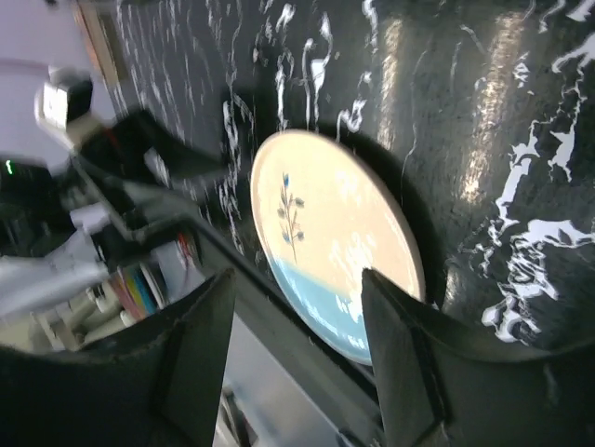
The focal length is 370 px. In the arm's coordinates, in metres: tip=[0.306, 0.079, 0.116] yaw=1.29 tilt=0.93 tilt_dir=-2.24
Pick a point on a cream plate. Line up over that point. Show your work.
Cream plate: at (329, 221)
Spot straight below the gripper: (448, 196)
Offset right in the picture ≈ -0.092 m
Offset up in the picture ≈ -0.057 m
Picture right, in the arm's axes = (cos(yaw), sin(yaw)) = (cos(1.29), sin(1.29)) = (0.277, 0.961)
Picture up, in the arm's axes = (-sin(yaw), cos(yaw)) = (-0.961, 0.277)
Move = offset right × picture right + offset up × picture up = -0.092 × (0.277, 0.961) + (-0.057) × (-0.961, 0.277) = (0.029, -0.104) m
New position = tip + move = (0.306, 0.079) + (0.029, -0.104) = (0.335, -0.025) m
Distance to move = √(0.029² + (-0.104)²) = 0.108 m
Lined up already (within 0.02 m)? 0.108 ≥ 0.02, so no
